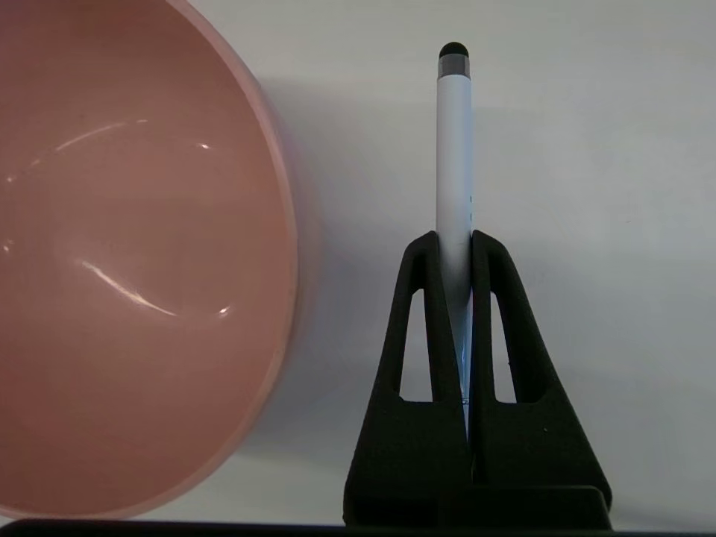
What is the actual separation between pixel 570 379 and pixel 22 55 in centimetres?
23.6

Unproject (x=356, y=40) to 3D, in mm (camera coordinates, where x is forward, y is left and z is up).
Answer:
(207, 0, 97)

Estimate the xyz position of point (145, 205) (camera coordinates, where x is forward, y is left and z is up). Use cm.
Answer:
(19.9, 8.3, 2.5)

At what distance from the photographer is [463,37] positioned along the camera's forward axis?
19.6cm

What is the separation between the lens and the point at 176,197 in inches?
7.74

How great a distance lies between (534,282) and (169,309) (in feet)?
0.481

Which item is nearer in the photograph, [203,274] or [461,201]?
[461,201]

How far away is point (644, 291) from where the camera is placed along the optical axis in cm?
18.4

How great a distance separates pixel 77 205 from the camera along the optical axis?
0.652 feet

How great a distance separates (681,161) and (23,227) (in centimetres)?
25.5

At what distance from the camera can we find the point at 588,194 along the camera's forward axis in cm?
18.7

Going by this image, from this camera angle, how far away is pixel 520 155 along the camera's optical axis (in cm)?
19.3

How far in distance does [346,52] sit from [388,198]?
0.065m

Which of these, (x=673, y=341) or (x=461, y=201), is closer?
(x=461, y=201)

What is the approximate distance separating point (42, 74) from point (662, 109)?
23.3 centimetres

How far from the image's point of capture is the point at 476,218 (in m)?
0.198

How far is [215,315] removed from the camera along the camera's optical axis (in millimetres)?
192

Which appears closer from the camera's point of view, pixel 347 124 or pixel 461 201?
pixel 461 201

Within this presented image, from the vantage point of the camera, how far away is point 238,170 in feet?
0.624

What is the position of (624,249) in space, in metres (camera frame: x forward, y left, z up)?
(0.185, -0.108, 0.008)

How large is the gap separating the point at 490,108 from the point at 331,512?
189 millimetres
